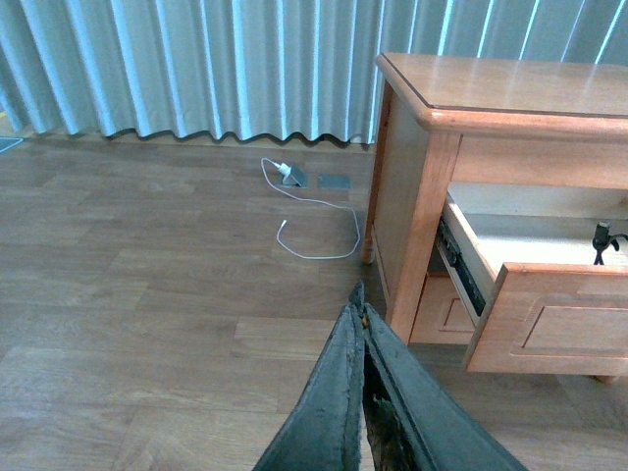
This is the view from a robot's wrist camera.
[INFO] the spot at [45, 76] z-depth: 5.2 feet
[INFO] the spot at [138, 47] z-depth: 5.0 feet
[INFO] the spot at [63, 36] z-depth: 5.0 feet
